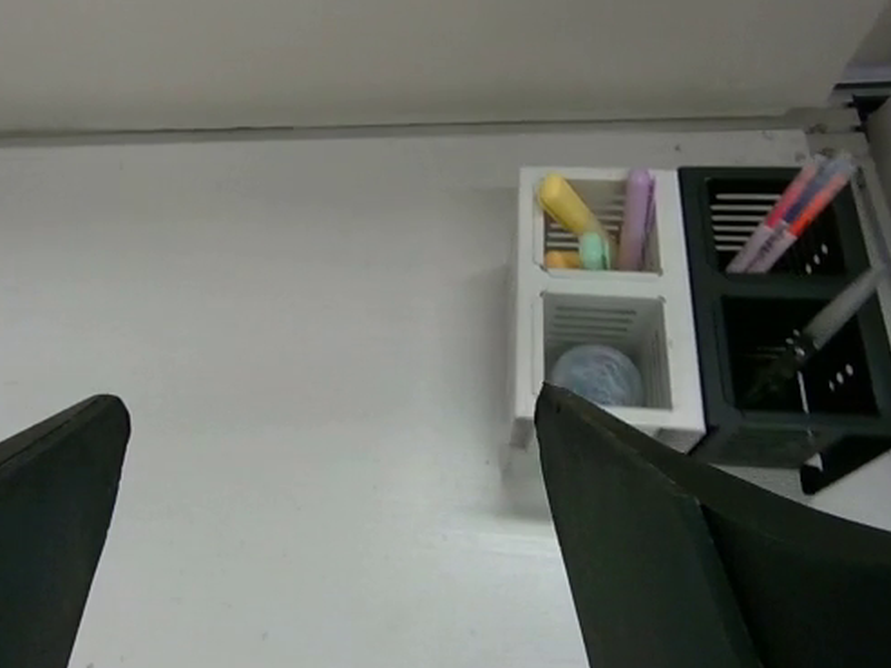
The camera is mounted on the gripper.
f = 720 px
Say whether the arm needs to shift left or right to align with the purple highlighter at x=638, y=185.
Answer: I'm going with right.
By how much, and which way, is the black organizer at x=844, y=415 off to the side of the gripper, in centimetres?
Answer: Approximately 28.0 centimetres right.
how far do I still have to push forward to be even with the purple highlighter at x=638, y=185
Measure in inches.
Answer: About 11.5 inches.
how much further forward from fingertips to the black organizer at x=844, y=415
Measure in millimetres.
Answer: It's 128 millimetres.
